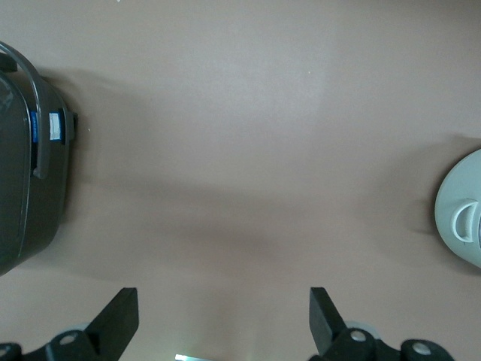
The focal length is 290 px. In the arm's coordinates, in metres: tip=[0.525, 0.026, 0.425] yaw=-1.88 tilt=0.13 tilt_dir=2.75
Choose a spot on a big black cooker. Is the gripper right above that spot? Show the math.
Big black cooker: pixel (22, 173)
Going straight down, the gripper lands at: (239, 168)
Offset right in the image ≈ -0.318 m
Offset up in the image ≈ 0.024 m
Image right, in the arm's axes = (cos(yaw), sin(yaw)) = (cos(-1.88), sin(-1.88)) = (-0.304, -0.953)
Image up, in the arm's axes = (-sin(yaw), cos(yaw)) = (0.953, -0.304)
Move = offset right × image right + offset up × image up = -0.318 × (-0.304, -0.953) + 0.024 × (0.953, -0.304) = (0.120, 0.296) m
Target = tip + move = (0.525, 0.026) + (0.120, 0.296) = (0.645, 0.322) m
Distance to move = √(0.120² + 0.296²) = 0.319 m
Lined up (within 0.02 m)? 0.319 ≥ 0.02, so no
